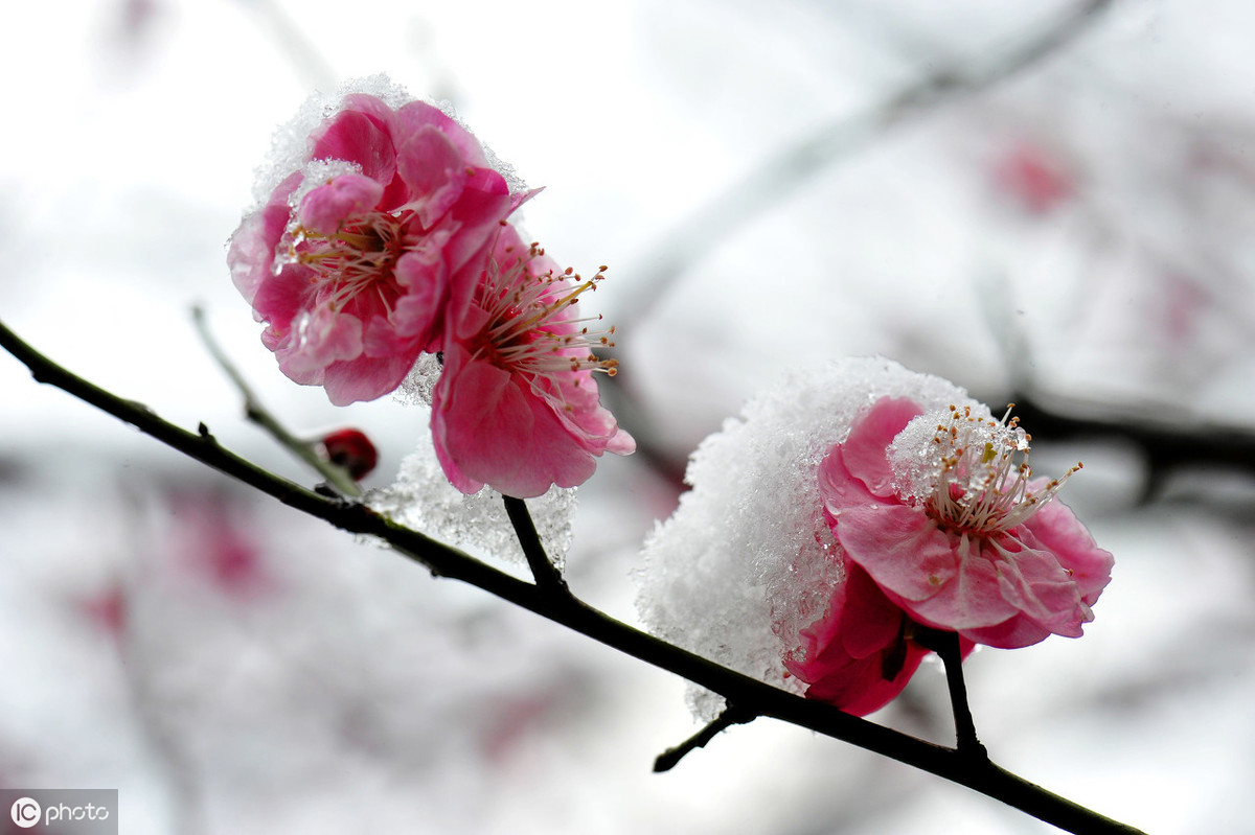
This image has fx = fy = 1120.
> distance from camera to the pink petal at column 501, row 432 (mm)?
Its depth is about 96 millimeters.
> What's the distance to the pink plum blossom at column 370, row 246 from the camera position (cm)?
Its depth is about 9.6 centimeters.
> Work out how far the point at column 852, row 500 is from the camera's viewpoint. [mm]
Roughly 104 millimeters from the viewpoint.
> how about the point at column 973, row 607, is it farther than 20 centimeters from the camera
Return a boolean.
False
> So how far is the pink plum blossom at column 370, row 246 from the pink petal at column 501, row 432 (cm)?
Around 1.9 centimeters, point to point.
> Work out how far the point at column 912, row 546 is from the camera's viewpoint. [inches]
Approximately 4.0 inches.
